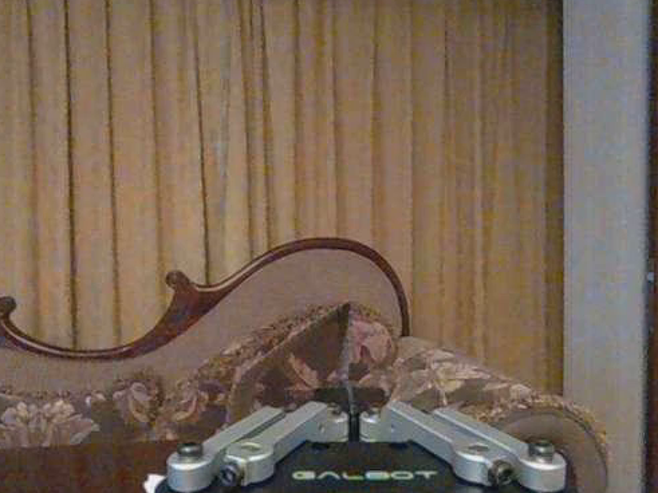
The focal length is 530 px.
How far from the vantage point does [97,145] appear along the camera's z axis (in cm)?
223.1

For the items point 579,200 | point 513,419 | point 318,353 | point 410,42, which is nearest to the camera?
point 513,419

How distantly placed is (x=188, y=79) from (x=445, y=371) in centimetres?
167.5

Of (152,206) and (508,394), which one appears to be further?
(152,206)

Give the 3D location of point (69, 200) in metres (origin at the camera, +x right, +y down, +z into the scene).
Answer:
(-1.103, -0.196, 2.208)

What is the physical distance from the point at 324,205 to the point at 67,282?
1164mm

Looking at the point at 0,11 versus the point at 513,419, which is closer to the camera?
the point at 513,419

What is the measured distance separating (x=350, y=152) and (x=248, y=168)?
1.557 feet

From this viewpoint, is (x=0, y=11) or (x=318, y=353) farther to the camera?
(x=0, y=11)

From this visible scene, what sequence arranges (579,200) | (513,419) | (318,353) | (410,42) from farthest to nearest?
(410,42) → (579,200) → (318,353) → (513,419)

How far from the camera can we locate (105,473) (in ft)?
1.756

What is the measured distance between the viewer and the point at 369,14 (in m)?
2.470

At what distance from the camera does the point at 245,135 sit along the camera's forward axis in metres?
2.336

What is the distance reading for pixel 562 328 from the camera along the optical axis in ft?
8.486

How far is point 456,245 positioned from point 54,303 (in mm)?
1825

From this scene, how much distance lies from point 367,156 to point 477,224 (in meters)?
0.622

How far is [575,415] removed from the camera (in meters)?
1.044

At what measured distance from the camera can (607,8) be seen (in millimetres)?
1913

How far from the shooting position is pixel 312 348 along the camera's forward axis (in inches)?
61.24

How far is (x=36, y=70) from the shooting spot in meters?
2.194

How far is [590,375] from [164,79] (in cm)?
211.9

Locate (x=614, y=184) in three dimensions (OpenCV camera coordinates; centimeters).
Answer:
(101.4, -22.0, 187.8)

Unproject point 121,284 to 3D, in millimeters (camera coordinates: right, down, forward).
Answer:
(-904, 167, 2254)
